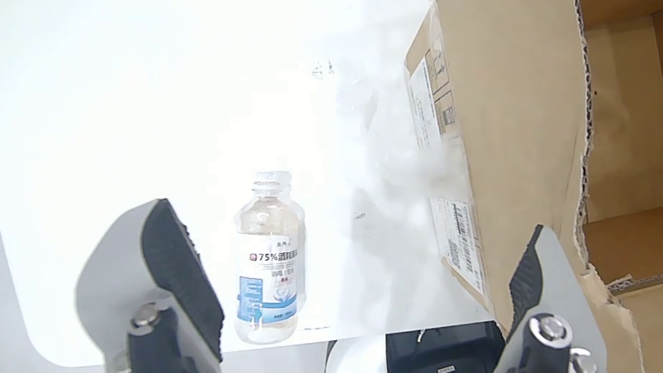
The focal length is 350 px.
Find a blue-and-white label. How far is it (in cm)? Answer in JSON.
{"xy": [271, 260], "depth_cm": 35.0}
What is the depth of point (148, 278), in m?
0.086
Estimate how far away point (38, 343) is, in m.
0.411
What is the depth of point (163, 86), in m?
0.377
